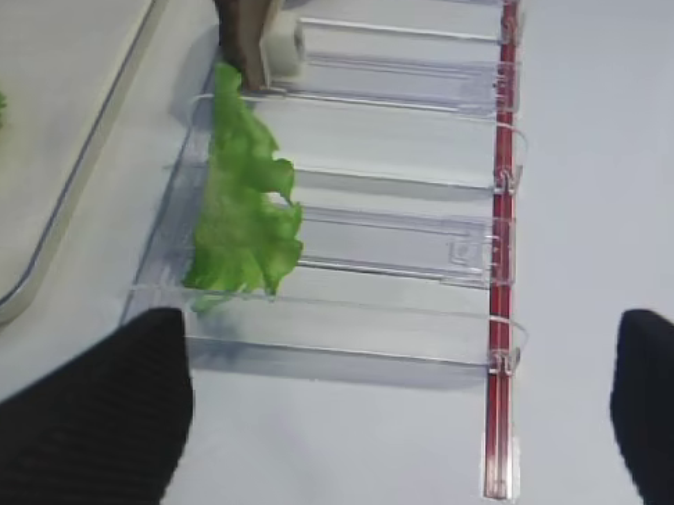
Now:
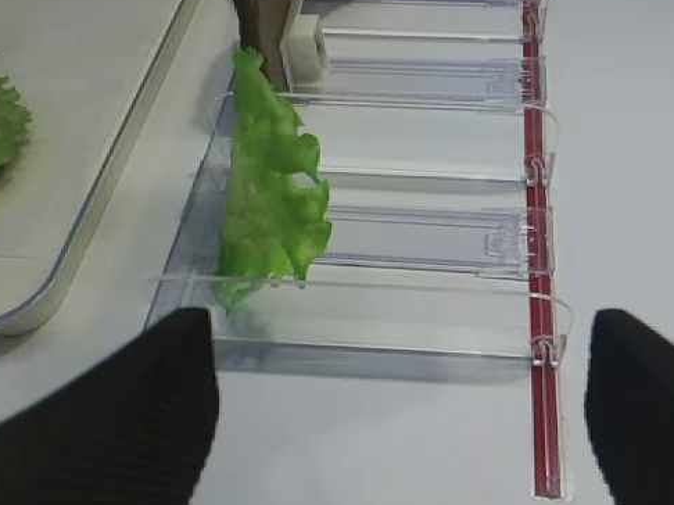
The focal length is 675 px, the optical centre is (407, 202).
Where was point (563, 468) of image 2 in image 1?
[511, 471]
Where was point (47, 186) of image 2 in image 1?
[22, 173]
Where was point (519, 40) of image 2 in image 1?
[497, 41]
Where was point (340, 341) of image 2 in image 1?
[308, 344]
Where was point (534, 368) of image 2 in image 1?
[490, 375]
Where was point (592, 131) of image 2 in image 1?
[561, 141]
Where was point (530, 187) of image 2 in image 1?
[497, 195]
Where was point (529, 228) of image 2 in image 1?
[493, 237]
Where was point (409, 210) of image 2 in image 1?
[380, 214]
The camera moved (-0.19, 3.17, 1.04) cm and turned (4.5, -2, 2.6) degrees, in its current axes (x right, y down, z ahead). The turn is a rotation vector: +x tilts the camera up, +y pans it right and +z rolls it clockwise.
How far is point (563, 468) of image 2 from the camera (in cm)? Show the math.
In image 1: (511, 471)
Lens distortion: small
Without the rotation = (511, 471) rotated by (-4.5, 2, -2.6) degrees = (553, 531)
Parallax in y = 531 − 468 = 63 px
Pixels from centre = 531 − 202 = 329 px
Depth = (focal length × move down − pixels from centre × move ahead) / parallax = (675 × 3.17 − 329 × 1.04) / 63 = (2139.75 − 342.16) / 63 = 1797.59 / 63 = 28.5 cm
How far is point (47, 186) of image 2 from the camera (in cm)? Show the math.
In image 1: (22, 173)
Lens distortion: small
Without the rotation = (22, 173) rotated by (-4.5, 2, -2.6) degrees = (53, 243)
Parallax in y = 243 − 186 = 57 px
Pixels from centre = 243 − 202 = 41 px
Depth = (focal length × move down − pixels from centre × move ahead) / parallax = (675 × 3.17 − 41 × 1.04) / 57 = (2139.75 − 42.64) / 57 = 2097.11 / 57 = 36.8 cm
